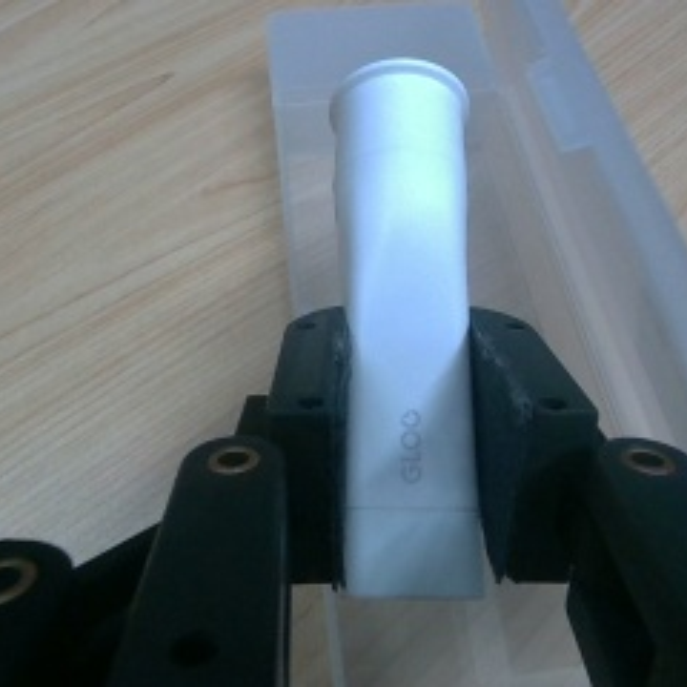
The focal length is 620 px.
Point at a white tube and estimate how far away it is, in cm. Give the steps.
Position in the image: (399, 301)
Endpoints: (351, 329), (469, 327)
Size in pixels = √((469 - 351)² + (329 - 327)²) = 118 px
True size ≈ 1.9 cm
Depth = focal length · true size / size in pixels = 620 · 1.9 / 118 = 10.0 cm
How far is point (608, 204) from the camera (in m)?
0.198
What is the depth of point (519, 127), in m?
0.215
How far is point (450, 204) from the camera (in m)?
0.113
